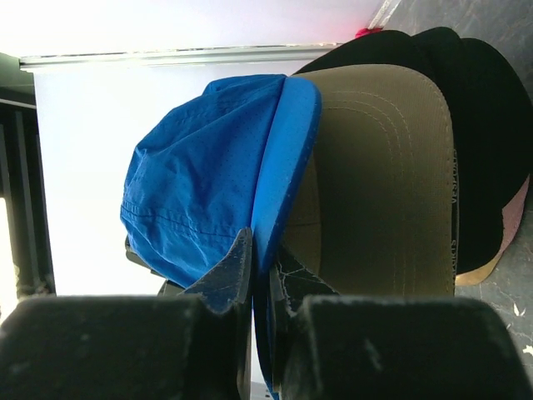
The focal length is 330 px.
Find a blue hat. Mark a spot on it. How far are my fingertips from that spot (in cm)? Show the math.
Where the fingertips would meet: pixel (262, 237), depth ~ 14.9 cm
Blue hat: pixel (219, 167), depth ~ 17.5 cm
Forward = object depth - fingertip depth = 17.5 - 14.9 = 2.6 cm
Right of the fingertips ~ -2.3 cm
Down from the fingertips ~ -3.5 cm
Straight-line distance = sqrt(forward**2 + right**2 + down**2) = sqrt(2.6**2 + (-2.3)**2 + (-3.5)**2) = 4.9 cm
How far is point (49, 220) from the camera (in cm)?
99.7
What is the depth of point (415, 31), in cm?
41.5
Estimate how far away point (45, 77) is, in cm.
92.8
